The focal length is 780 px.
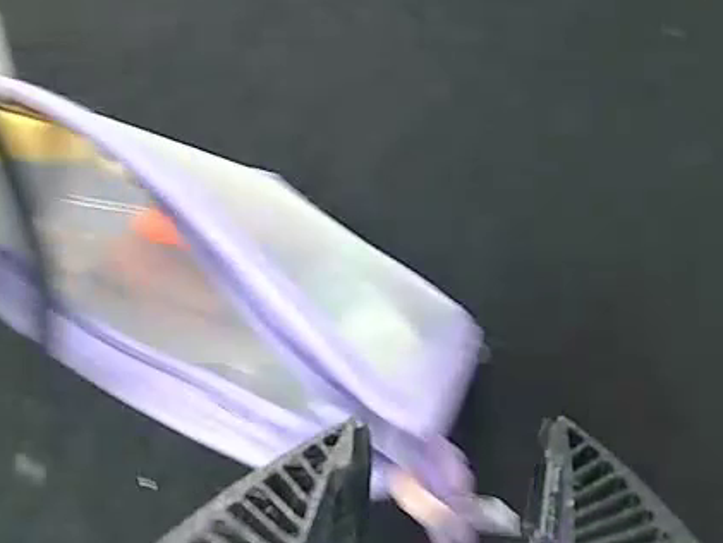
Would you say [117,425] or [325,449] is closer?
[325,449]

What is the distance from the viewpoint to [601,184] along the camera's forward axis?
1.218 feet

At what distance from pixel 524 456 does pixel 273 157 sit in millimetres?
184

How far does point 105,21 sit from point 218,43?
0.06m

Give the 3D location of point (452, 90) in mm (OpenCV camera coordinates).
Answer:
(46, -90, 393)

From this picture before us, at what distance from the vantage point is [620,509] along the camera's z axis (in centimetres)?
10.5

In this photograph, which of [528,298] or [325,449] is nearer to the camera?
[325,449]

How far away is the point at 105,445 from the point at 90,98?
17.2 centimetres

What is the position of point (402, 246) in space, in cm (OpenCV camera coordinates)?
(1.9, -1.2, 36.4)

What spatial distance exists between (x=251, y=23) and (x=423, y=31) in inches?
3.45

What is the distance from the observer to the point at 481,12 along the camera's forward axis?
0.41m

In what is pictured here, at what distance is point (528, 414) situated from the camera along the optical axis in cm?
33.2

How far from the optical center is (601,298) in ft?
1.15

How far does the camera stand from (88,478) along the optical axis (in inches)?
12.97

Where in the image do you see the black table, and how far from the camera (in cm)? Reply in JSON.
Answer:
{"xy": [699, 222], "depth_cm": 36.2}

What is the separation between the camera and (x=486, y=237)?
1.193ft

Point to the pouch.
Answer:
(236,286)

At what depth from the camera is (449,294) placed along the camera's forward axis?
355 mm

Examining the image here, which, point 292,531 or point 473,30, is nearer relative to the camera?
point 292,531
